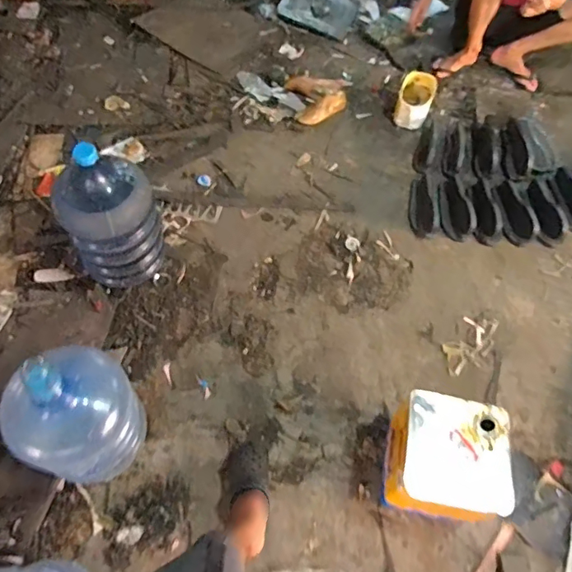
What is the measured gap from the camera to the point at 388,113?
1909 mm

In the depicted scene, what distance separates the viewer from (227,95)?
1931 millimetres

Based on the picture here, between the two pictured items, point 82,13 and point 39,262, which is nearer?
point 39,262

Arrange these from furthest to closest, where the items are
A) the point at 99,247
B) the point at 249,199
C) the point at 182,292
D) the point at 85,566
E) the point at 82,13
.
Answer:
the point at 82,13, the point at 249,199, the point at 182,292, the point at 99,247, the point at 85,566

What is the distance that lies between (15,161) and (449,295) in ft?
5.14

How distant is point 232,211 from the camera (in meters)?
1.68

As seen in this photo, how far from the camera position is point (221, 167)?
1719 mm

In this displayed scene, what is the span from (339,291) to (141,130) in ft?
3.17

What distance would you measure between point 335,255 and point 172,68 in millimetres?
1044

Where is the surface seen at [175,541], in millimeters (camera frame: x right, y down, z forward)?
(-278, 643, 1199)

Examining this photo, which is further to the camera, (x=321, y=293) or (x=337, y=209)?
(x=337, y=209)

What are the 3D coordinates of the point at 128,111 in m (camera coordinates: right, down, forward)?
(-0.597, -0.663, 1.816)

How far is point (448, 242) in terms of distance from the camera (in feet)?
5.37

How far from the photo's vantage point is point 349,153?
5.864 feet

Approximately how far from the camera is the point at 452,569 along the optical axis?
1.19 metres

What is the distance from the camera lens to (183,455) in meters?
1.30

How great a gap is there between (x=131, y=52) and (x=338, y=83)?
0.86m

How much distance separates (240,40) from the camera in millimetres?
2044

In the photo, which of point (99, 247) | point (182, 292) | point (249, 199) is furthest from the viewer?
point (249, 199)

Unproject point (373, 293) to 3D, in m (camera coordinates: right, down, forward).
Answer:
(0.287, 0.023, 1.559)

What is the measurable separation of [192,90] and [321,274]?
947 millimetres

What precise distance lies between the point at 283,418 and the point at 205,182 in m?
0.87

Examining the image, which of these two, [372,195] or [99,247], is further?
[372,195]
